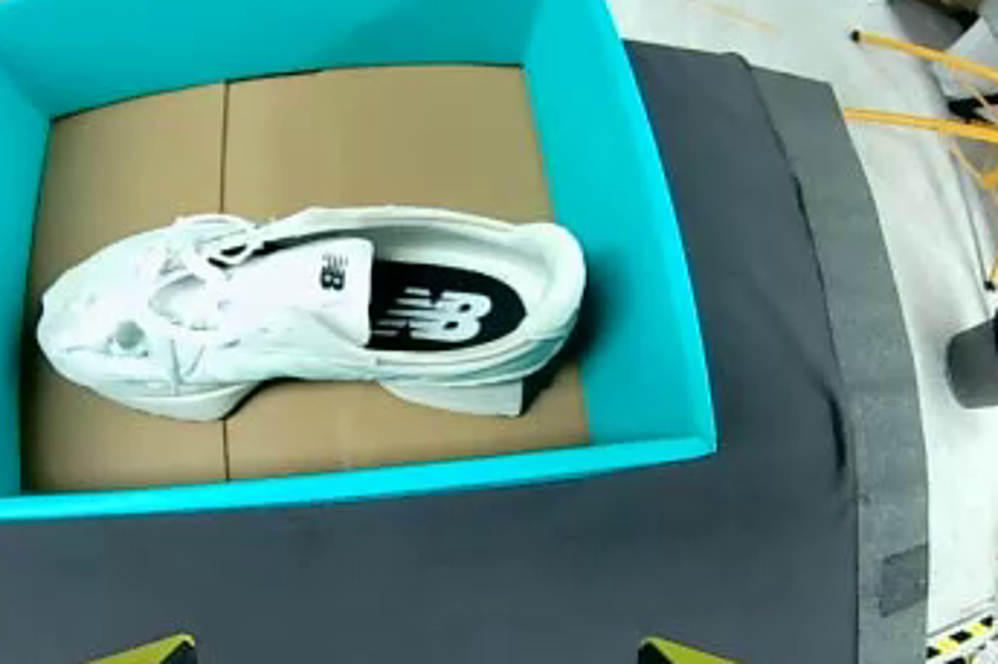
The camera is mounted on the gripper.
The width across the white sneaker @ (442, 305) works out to 3.0 inches.
